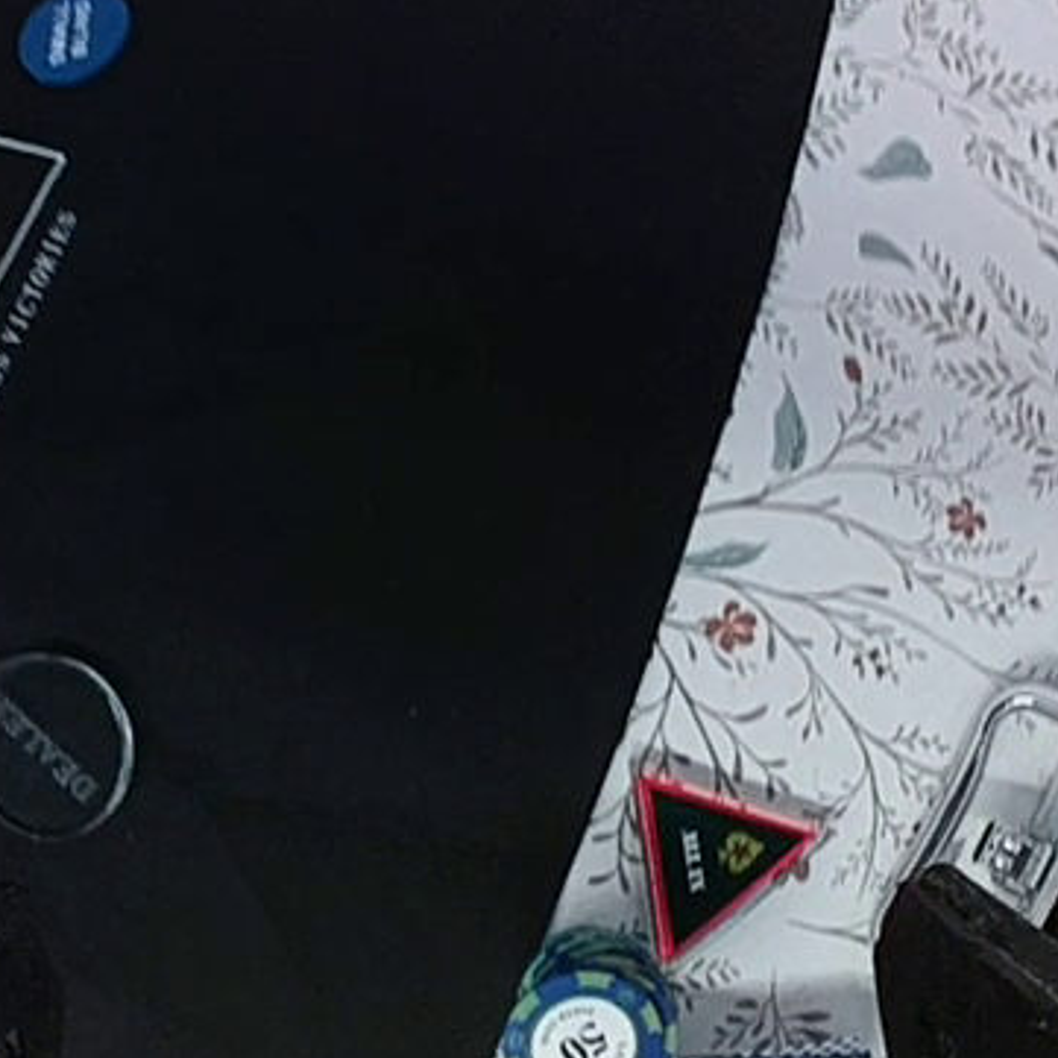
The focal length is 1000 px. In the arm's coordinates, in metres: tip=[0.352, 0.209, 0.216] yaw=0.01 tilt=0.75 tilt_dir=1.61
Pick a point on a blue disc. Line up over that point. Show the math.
Blue disc: at (77, 30)
Going straight down, the gripper lands at: (488, 810)
Gap right in the image ≈ -0.154 m
Gap up in the image ≈ 0.288 m
Image right, in the arm's axes = (cos(yaw), sin(yaw)) = (cos(0.01), sin(0.01)) = (1.000, 0.010)
Image up, in the arm's axes = (-sin(yaw), cos(yaw)) = (-0.010, 1.000)
Move = gap right * image right + gap up * image up = -0.154 * (1.000, 0.010) + 0.288 * (-0.010, 1.000) = (-0.157, 0.286) m
New position = tip + move = (0.352, 0.209) + (-0.157, 0.286) = (0.195, 0.495) m
Distance to move = sqrt((-0.157)^2 + 0.286^2) = 0.326 m
Lined up already (within 0.02 m)? 0.326 >= 0.02, so no
